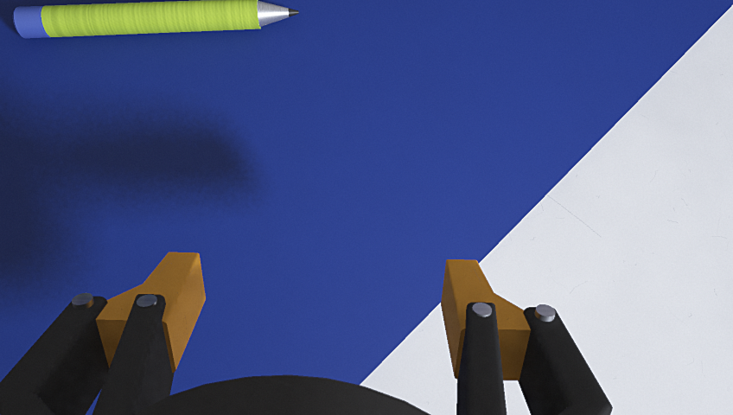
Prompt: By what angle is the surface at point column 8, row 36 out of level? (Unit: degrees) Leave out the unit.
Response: 0

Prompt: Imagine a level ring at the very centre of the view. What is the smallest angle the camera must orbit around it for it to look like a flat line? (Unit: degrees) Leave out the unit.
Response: 74

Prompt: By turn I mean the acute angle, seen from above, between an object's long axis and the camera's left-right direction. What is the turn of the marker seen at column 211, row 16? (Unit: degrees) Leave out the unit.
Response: 5

